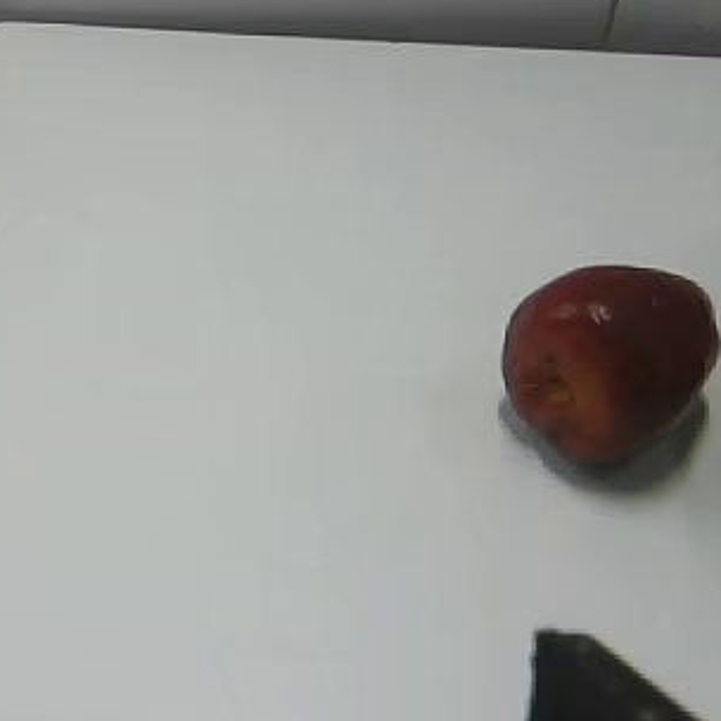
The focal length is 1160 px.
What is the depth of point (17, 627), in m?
0.422
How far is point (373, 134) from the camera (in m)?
0.632
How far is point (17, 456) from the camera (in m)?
0.480
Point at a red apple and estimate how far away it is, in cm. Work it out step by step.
Position in the image: (605, 361)
Edges: (610, 266), (610, 475)
Span in the image = 475 - 266 = 209 px
Physical span ≈ 8.3 cm
Depth = focal length · physical span / span in the image = 1160 · 8.3 / 209 = 46.1 cm
